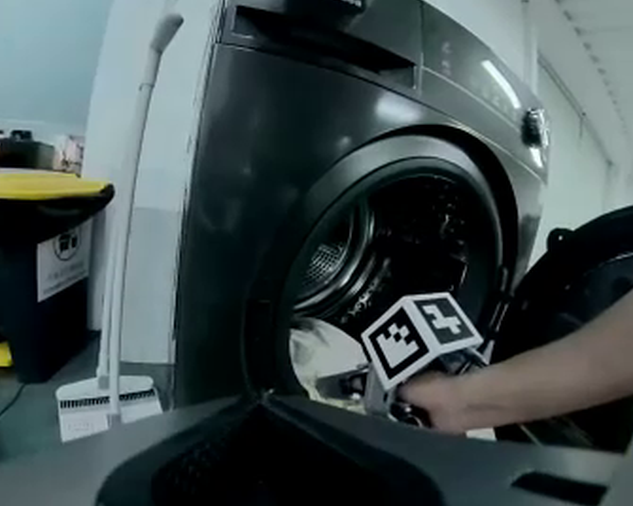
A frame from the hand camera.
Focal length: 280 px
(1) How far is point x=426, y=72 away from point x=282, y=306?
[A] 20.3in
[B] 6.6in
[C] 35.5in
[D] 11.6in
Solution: [D] 11.6in
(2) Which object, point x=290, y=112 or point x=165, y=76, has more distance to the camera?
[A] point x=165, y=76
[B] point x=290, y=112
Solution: [A] point x=165, y=76
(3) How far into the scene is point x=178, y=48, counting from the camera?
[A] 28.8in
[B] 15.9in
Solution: [A] 28.8in
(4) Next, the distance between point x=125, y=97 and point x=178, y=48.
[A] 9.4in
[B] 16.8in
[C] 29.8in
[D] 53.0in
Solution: [A] 9.4in
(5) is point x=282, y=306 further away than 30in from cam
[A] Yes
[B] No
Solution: [B] No
